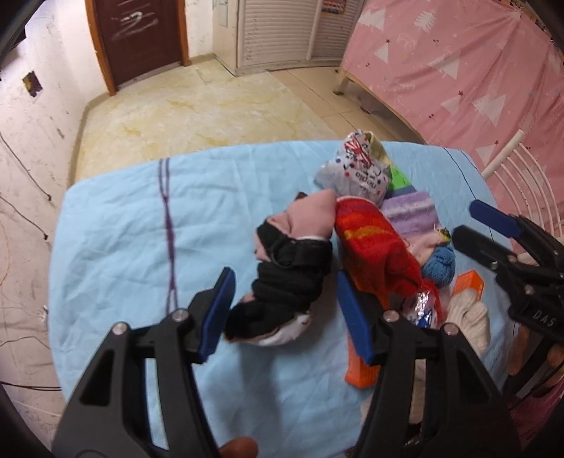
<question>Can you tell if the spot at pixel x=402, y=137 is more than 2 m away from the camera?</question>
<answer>Nope</answer>
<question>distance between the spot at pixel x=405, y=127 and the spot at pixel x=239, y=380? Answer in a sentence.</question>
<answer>A straight line from the spot at pixel x=405, y=127 to the spot at pixel x=239, y=380 would be 1.77 m long.</answer>
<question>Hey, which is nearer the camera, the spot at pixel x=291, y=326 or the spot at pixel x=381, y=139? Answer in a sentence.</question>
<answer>Of the two, the spot at pixel x=291, y=326 and the spot at pixel x=381, y=139, the one nearest the camera is the spot at pixel x=291, y=326.</answer>
